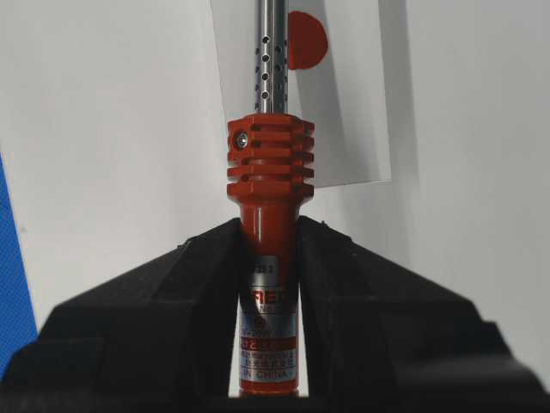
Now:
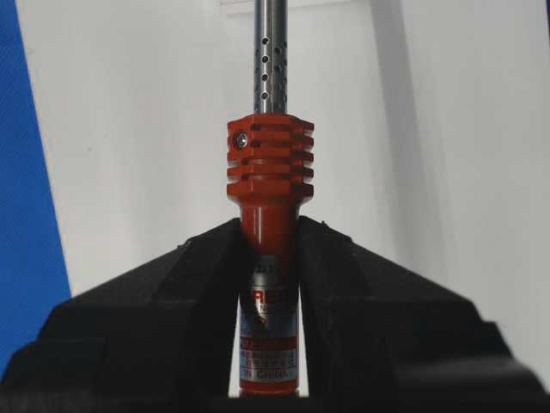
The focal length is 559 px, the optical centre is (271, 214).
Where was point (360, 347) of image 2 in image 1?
on the gripper
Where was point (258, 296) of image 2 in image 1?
moved
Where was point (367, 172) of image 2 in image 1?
hidden
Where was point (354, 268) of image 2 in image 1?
on the gripper
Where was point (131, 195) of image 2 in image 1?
hidden
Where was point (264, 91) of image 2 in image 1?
moved
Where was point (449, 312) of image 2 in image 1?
on the gripper
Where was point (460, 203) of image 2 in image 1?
hidden
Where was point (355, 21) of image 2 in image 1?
[388, 195]
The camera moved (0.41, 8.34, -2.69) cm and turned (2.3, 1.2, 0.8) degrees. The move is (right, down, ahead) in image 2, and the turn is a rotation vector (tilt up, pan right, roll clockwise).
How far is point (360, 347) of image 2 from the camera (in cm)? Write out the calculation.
In image 1: it moves with the camera, so can't triangulate
Depth ≈ 7.5 cm
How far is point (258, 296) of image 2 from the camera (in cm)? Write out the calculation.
In image 1: it moved, so can't triangulate
Depth ≈ 14.8 cm
